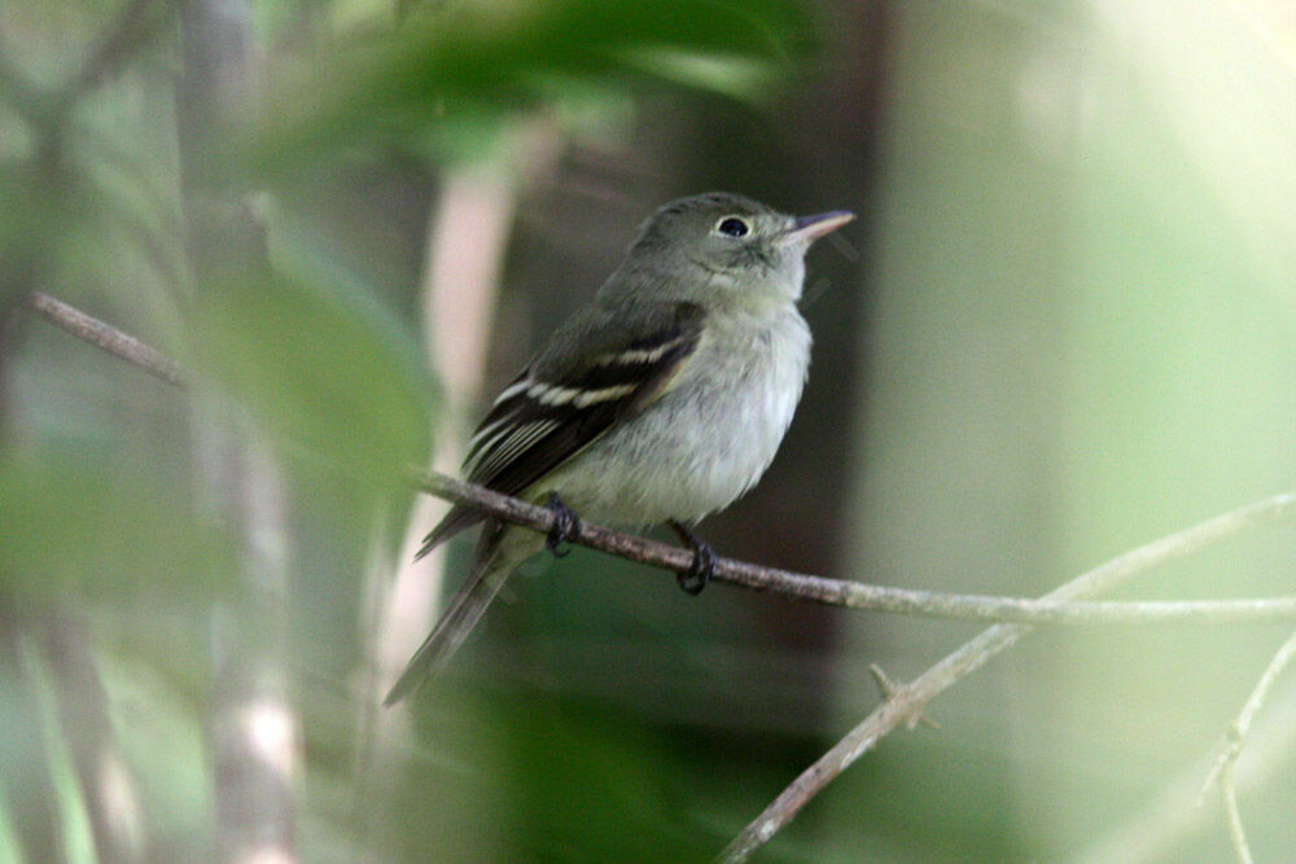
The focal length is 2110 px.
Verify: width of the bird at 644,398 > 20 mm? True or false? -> True.
